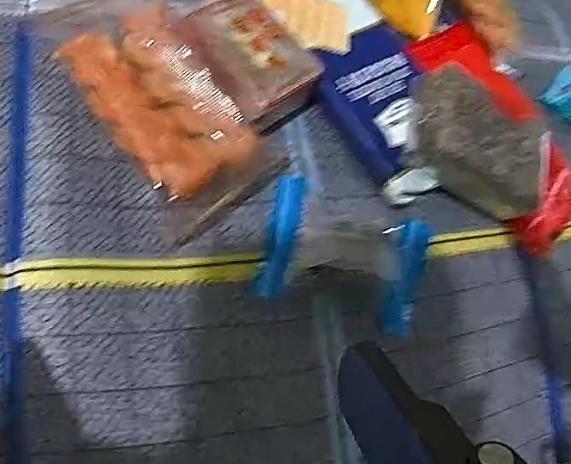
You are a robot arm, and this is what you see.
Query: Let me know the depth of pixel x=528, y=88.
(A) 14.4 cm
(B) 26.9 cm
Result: (B) 26.9 cm
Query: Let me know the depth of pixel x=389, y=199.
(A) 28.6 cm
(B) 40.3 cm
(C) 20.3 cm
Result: (C) 20.3 cm
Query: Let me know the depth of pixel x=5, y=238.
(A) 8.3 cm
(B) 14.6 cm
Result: (B) 14.6 cm
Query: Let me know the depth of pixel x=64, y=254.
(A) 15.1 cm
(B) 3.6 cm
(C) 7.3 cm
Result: (A) 15.1 cm
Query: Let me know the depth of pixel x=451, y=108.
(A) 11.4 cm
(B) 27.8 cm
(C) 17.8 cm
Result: (C) 17.8 cm
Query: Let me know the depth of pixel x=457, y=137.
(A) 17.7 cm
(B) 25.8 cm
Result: (A) 17.7 cm
